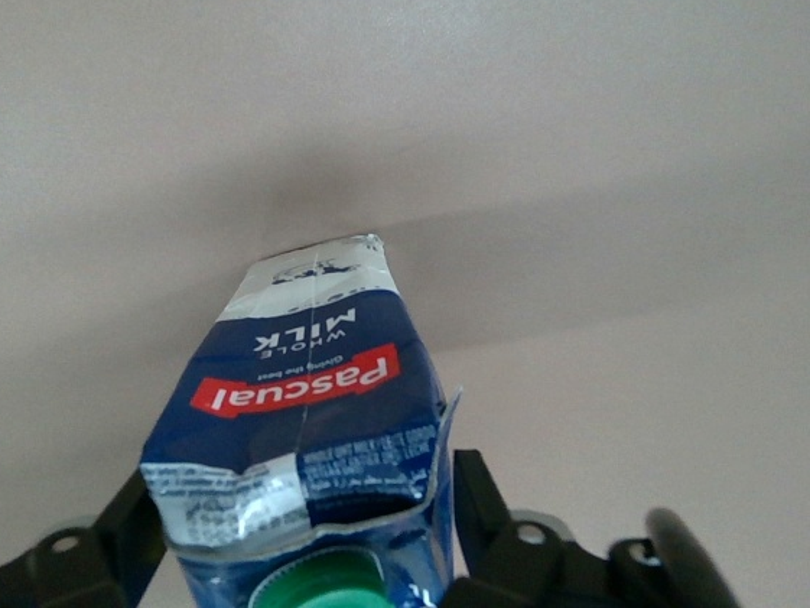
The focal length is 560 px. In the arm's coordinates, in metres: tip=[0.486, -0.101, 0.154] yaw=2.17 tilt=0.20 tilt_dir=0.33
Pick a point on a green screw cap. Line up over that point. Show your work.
Green screw cap: pixel (340, 578)
Where the gripper would land: (314, 467)
Gap right in the image ≈ 0.010 m
Gap up in the image ≈ 0.006 m (as if seen from straight overhead; perspective puts the point's pixel below the landing spot)
Image right, in the arm's axes = (cos(yaw), sin(yaw)) = (cos(2.17), sin(2.17)) = (-0.564, 0.826)
Image up, in the arm's axes = (-sin(yaw), cos(yaw)) = (-0.826, -0.564)
Move = gap right * image right + gap up * image up = 0.010 * (-0.564, 0.826) + 0.006 * (-0.826, -0.564) = (-0.011, 0.005) m
Target = tip + move = (0.486, -0.101) + (-0.011, 0.005) = (0.475, -0.096) m
Distance to move = sqrt((-0.011)^2 + 0.005^2) = 0.012 m
Lined up to begin with (within 0.02 m)? 0.012 < 0.02, so yes
